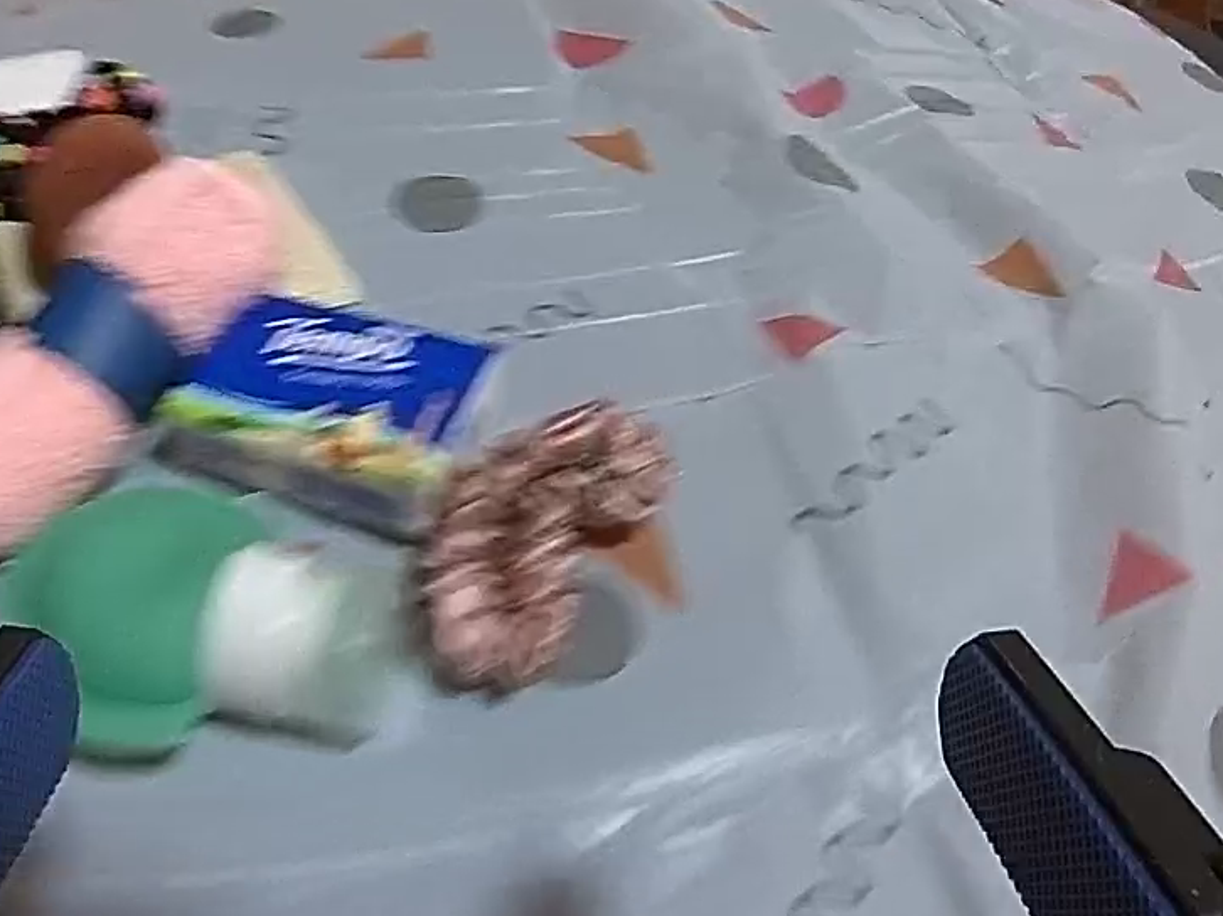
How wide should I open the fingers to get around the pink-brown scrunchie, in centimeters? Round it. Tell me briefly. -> 4 cm
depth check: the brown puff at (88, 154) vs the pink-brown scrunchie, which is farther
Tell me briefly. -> That's the brown puff.
